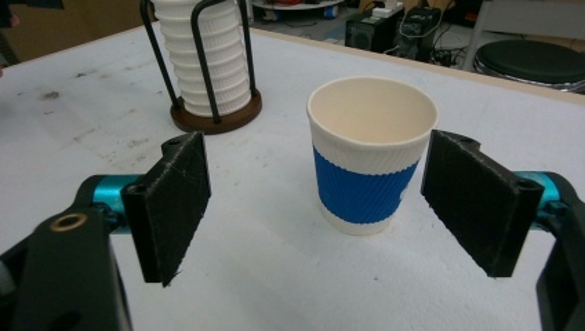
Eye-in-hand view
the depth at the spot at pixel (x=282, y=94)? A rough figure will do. Along the camera's viewing axis, the spot at pixel (x=282, y=94) is 0.38 meters out.
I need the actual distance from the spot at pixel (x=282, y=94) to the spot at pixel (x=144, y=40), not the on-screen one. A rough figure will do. Straight-line distance, the spot at pixel (x=282, y=94) to the spot at pixel (x=144, y=40): 0.37 meters.
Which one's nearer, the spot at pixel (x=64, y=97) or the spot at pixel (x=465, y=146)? Between the spot at pixel (x=64, y=97) and the spot at pixel (x=465, y=146), the one that comes first in depth is the spot at pixel (x=465, y=146).
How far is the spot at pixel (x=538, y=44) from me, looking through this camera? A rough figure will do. From where the picture was taken, the spot at pixel (x=538, y=44) is about 0.99 meters away.
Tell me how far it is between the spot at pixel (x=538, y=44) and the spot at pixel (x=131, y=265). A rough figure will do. The real-world distance between the spot at pixel (x=538, y=44) and the spot at pixel (x=131, y=265) is approximately 1.31 meters.
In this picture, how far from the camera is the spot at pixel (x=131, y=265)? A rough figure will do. Relative to the camera, the spot at pixel (x=131, y=265) sits at a depth of 0.21 meters.
